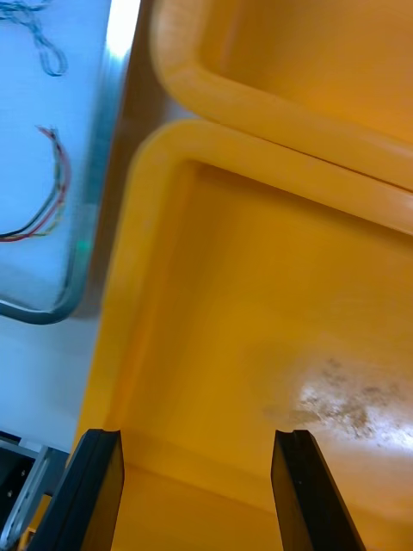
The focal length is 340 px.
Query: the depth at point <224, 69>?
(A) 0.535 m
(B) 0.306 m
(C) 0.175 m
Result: C
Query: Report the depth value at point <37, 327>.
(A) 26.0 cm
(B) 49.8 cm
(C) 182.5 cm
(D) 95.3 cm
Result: A
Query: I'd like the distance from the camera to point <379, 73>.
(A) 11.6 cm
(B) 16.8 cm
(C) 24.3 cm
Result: B
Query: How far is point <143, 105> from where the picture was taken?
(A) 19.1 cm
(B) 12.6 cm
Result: A
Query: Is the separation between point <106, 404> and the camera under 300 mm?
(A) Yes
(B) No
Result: A
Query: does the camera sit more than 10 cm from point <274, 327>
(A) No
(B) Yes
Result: B
